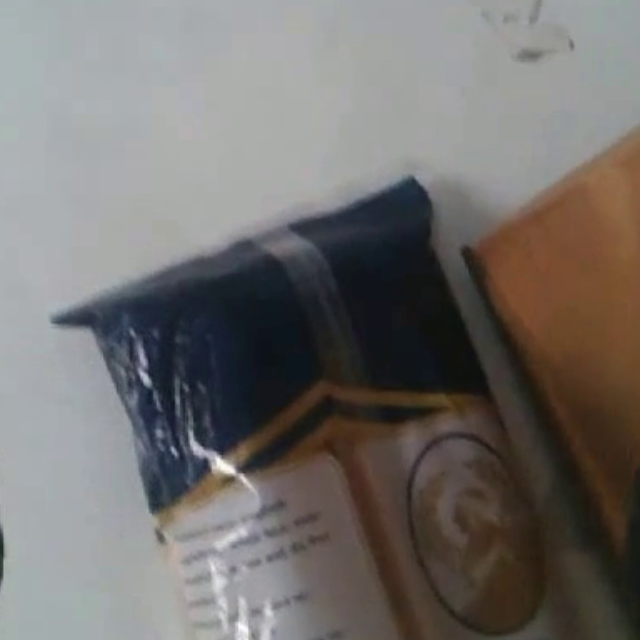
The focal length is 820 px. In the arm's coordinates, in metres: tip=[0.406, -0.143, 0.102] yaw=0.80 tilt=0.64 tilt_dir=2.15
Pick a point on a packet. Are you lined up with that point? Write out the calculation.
Packet: pixel (339, 502)
Spot straight below the gripper: (276, 509)
Gap right in the image ≈ 0.013 m
Gap up in the image ≈ 0.002 m
Image right, in the arm's axes = (cos(yaw), sin(yaw)) = (cos(0.80), sin(0.80)) = (0.697, 0.717)
Image up, in the arm's axes = (-sin(yaw), cos(yaw)) = (-0.717, 0.697)
Move = gap right × image right + gap up × image up = 0.013 × (0.697, 0.717) + 0.002 × (-0.717, 0.697) = (0.008, 0.011) m
New position = tip + move = (0.406, -0.143) + (0.008, 0.011) = (0.414, -0.132) m
Distance to move = √(0.008² + 0.011²) = 0.014 m
Lined up (within 0.02 m)? 0.014 < 0.02, so yes
